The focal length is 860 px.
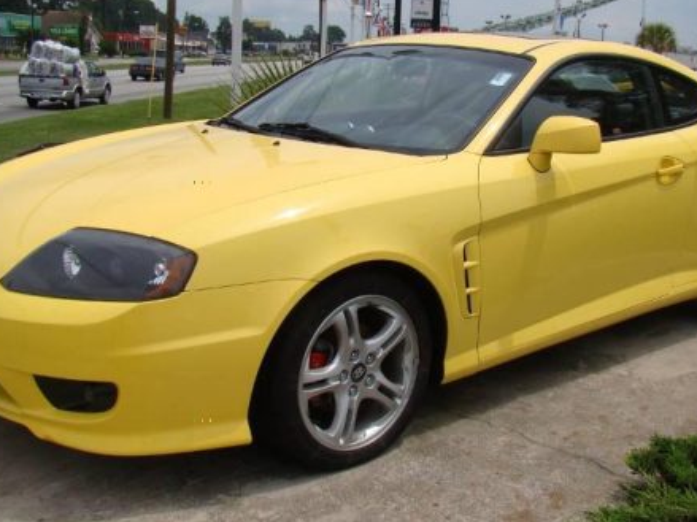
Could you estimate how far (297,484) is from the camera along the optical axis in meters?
2.77

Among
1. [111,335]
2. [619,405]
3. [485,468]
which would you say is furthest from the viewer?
[619,405]

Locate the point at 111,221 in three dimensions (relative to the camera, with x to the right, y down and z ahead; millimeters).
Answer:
(-724, -122, 2654)

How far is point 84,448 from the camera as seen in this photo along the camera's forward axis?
2552mm

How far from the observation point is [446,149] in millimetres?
3212

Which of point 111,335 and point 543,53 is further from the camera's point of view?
point 543,53

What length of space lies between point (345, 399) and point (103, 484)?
804 millimetres

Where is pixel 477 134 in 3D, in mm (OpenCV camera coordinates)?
(494, -488, 3262)

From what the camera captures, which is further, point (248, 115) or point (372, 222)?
point (248, 115)

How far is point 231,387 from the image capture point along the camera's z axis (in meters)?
2.57

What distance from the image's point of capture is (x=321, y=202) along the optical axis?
8.98 ft

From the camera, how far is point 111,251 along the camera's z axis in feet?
8.33

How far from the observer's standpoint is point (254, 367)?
8.48 feet

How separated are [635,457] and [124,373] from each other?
64.7 inches

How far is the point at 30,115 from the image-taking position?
23.5 metres

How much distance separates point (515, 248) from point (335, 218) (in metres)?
0.82

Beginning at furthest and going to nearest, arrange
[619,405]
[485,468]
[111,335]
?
1. [619,405]
2. [485,468]
3. [111,335]

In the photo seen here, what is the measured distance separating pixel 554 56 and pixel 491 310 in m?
1.21

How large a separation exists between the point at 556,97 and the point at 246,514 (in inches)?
82.8

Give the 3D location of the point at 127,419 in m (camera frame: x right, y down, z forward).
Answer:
(-0.64, 0.46, 2.52)

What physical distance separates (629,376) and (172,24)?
22.6 m

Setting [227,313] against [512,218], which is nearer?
[227,313]

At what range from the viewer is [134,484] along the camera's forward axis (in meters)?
2.75
